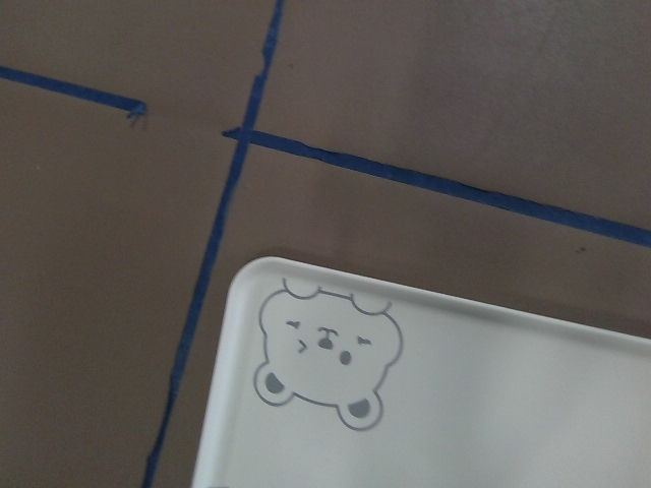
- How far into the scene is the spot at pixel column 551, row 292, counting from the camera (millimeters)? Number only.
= 298
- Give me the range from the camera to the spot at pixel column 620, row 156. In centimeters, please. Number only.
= 29.4
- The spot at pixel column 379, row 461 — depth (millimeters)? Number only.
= 315
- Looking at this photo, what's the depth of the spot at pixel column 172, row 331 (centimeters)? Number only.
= 35.5
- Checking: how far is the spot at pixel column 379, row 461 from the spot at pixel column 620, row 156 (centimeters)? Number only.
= 25.1
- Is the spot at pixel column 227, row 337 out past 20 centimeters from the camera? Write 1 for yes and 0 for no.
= 1
